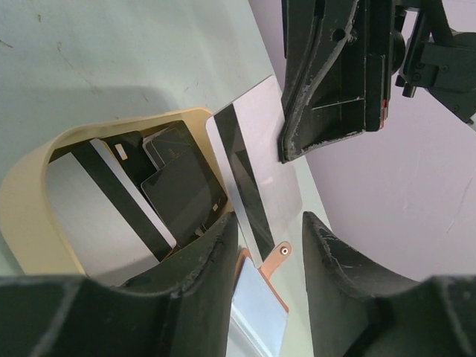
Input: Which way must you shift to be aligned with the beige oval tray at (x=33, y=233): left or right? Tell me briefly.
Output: I'd say left.
